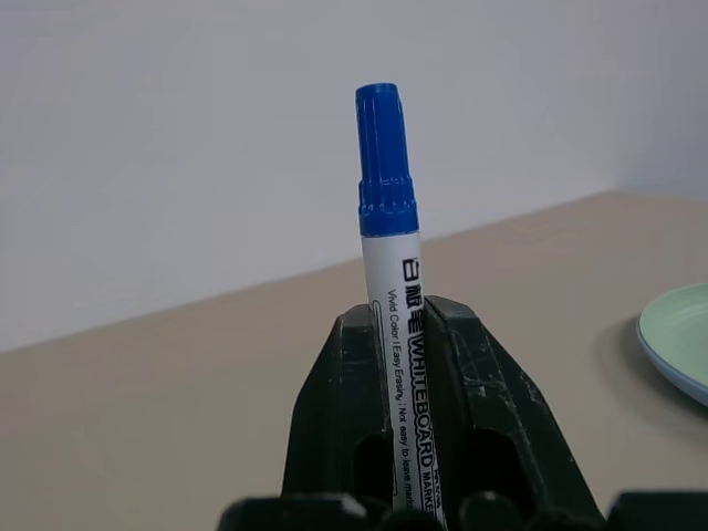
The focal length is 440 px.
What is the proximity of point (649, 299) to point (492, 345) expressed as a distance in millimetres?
425

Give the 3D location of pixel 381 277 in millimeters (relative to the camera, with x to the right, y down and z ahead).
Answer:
(6, 2, 91)

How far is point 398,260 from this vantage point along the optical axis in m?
0.091

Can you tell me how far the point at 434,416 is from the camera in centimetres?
8.2

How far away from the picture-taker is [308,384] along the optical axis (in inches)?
2.75

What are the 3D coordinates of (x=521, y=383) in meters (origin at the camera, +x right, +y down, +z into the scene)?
(0.026, 0.018, 0.067)

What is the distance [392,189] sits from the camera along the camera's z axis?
89 millimetres

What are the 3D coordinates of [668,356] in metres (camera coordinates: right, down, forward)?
(0.232, 0.065, 0.317)

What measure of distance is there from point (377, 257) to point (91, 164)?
524 mm

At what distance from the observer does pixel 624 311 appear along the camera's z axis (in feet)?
1.306

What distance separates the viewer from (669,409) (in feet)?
0.913

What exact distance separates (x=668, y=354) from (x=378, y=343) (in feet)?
1.088

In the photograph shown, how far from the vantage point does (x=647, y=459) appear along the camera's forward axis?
0.245 m

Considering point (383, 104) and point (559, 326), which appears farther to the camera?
point (559, 326)

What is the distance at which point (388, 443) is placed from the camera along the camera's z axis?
6.1cm

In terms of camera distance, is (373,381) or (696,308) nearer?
(373,381)

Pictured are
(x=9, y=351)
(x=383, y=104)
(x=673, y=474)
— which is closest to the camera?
(x=383, y=104)

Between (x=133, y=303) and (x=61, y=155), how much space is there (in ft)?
0.633

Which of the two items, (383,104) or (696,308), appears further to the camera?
(696,308)

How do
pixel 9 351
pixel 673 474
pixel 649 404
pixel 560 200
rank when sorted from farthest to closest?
pixel 560 200
pixel 9 351
pixel 649 404
pixel 673 474

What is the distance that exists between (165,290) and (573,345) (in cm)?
47.8

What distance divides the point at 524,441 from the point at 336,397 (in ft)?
0.089

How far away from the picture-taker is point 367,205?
9.1 centimetres
